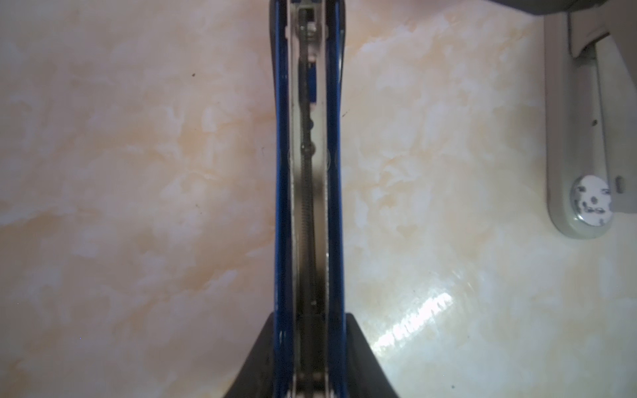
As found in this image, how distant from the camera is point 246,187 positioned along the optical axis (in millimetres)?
115

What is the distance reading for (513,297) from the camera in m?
0.129

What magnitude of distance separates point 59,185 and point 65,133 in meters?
0.024

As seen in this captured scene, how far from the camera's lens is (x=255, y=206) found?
0.378 feet

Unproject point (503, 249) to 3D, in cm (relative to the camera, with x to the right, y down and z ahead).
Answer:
(11.4, 2.8, 13.1)

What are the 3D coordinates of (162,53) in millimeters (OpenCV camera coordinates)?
(-77, -70, 116)

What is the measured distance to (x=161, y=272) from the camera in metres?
0.107

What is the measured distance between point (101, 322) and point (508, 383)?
0.697 ft

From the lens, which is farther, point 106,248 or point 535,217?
point 535,217

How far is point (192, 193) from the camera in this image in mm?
112

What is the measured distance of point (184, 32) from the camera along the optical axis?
0.118 m

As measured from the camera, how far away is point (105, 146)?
109 mm

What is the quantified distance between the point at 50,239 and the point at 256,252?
9.4 cm

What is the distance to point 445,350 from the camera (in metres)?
0.122

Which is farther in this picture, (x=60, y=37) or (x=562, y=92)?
(x=562, y=92)

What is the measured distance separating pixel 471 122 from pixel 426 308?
10.6 cm
